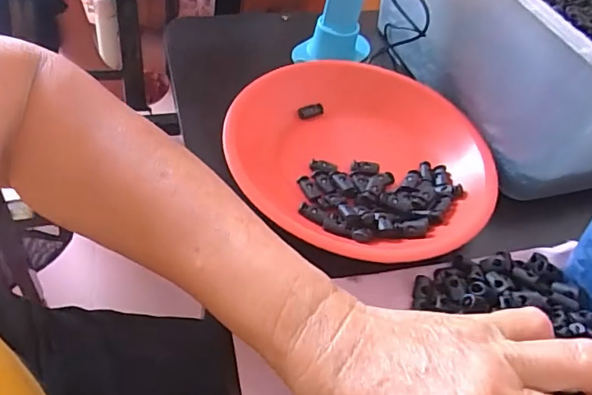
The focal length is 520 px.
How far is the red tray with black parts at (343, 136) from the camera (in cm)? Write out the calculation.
Opposite edges: (226, 164), (496, 164)
Real span ~ 20.5 cm
Apparent span = 496 - 226 = 270 px
Depth = focal length * real span / apparent span = 520 * 20.5 / 270 = 39.5 cm
